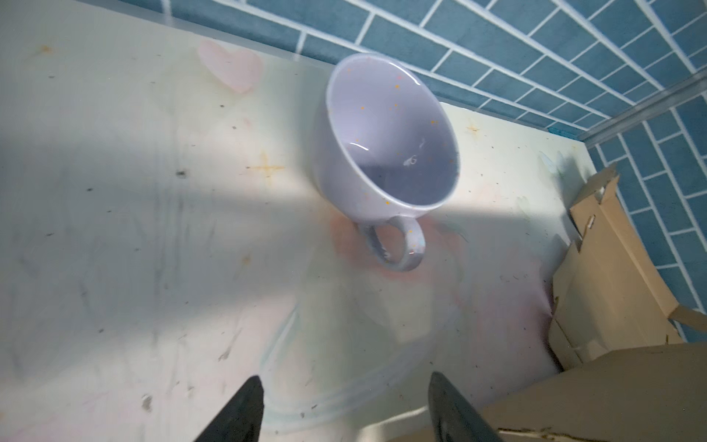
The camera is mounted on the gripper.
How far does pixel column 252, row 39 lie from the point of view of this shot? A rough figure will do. About 10 inches
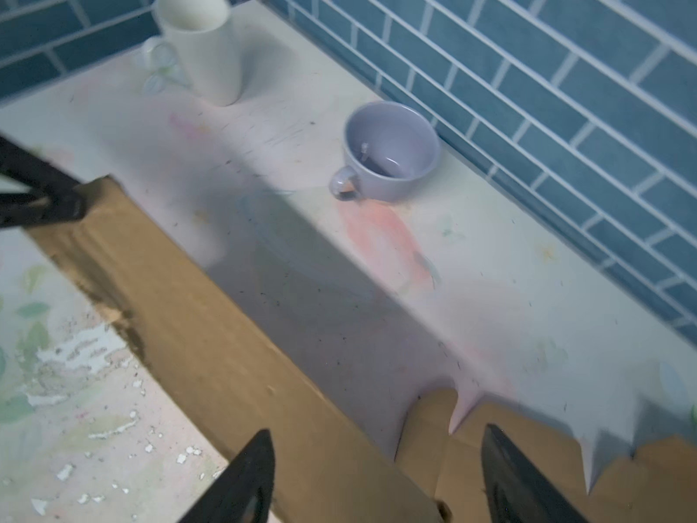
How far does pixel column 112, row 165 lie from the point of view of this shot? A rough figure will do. About 16 inches
